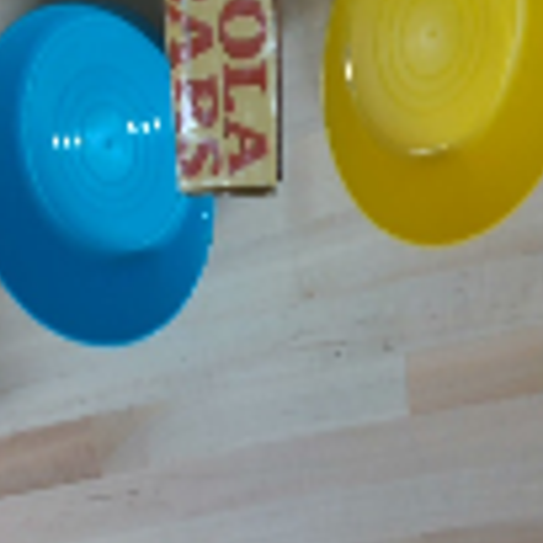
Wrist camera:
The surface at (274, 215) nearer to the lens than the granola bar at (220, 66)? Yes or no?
No
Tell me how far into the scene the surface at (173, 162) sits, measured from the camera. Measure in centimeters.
31.7 centimeters
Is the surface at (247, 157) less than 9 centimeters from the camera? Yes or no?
No
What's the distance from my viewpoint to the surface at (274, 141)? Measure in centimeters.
20.3 centimeters
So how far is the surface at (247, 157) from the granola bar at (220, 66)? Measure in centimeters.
2.2 centimeters
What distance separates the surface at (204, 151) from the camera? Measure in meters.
0.204 meters
